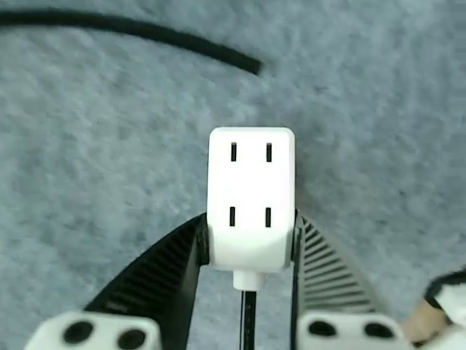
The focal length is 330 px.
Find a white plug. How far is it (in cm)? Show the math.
Location: (251, 160)
Edges: (250, 127), (250, 290)
Size in the image = 290 - 127 = 163 px
Physical size ~ 6.0 cm
Depth = focal length * physical size / size in the image = 330 * 6.0 / 163 = 12.1 cm
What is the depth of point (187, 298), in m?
0.096
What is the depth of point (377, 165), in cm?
13.5
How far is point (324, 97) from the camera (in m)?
0.123
